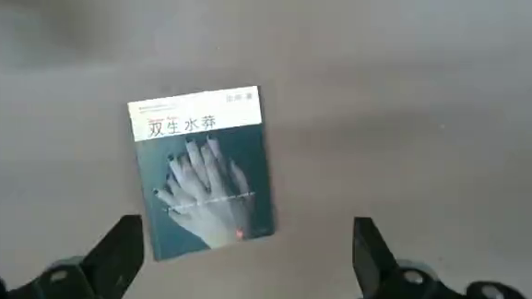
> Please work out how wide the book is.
About 16.3 centimeters.
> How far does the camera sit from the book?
About 46.7 centimeters.
